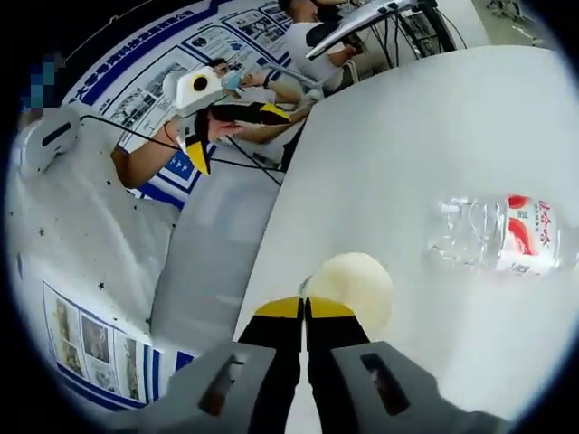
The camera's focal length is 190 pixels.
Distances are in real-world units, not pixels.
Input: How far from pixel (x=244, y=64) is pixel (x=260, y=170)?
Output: 2.001 m.
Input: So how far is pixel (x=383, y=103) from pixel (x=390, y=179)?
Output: 0.178 m.
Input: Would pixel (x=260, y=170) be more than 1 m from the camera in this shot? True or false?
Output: False.
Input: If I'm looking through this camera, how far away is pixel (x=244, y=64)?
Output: 1.606 m.
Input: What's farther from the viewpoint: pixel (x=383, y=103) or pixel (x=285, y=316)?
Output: Pixel (x=383, y=103).
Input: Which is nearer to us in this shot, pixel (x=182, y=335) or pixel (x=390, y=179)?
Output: Pixel (x=390, y=179).
